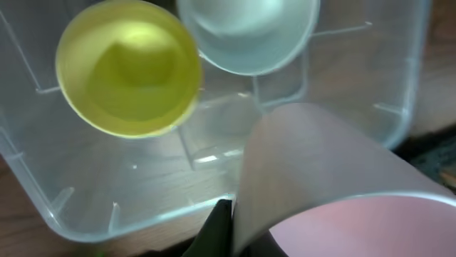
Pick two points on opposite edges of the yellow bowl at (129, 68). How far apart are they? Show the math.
True span ≈ 8.1 cm
Opposite edges: (55, 68), (200, 68)
Span in pixels = 200 − 55 = 145 px
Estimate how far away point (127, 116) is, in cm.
15.5
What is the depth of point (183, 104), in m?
0.15
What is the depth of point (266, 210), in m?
0.07
